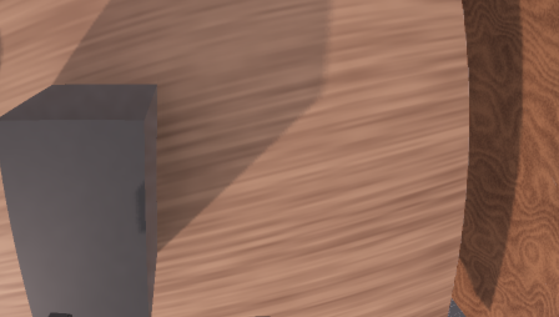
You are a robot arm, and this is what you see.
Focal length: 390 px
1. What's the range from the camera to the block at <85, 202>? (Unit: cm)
11.3 cm
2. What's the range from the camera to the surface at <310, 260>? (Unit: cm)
21.5 cm
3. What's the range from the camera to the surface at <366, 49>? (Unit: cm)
17.9 cm
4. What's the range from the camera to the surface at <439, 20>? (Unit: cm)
18.2 cm
